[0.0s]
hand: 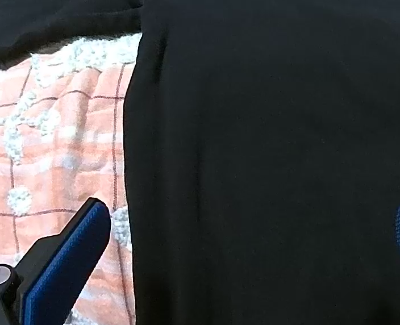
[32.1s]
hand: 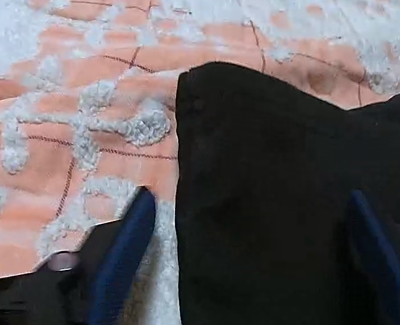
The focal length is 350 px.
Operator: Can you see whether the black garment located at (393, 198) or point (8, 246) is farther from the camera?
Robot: The black garment located at (393, 198)
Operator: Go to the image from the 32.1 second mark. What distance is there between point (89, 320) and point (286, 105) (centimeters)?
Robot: 11.5 centimeters
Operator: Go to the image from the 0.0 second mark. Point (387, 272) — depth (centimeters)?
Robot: 15.1 centimeters
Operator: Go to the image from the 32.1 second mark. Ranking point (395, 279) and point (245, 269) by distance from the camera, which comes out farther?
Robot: Point (245, 269)
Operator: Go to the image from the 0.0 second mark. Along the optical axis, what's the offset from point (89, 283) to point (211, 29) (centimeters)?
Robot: 4.3 centimeters
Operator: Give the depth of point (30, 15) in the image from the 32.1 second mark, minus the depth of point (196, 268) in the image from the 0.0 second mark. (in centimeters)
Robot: 4.8 centimeters
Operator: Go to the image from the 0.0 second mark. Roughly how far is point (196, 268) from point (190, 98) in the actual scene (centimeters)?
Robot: 9.4 centimeters
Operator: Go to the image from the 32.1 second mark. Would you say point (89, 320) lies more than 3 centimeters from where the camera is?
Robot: Yes
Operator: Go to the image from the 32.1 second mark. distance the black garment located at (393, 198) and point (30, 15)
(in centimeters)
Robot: 25.3 centimeters
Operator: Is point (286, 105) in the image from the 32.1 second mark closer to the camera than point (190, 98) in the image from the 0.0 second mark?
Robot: Yes
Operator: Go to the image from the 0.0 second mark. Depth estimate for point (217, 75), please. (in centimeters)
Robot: 20.6 centimeters
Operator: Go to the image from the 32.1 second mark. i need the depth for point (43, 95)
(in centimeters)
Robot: 16.0 centimeters
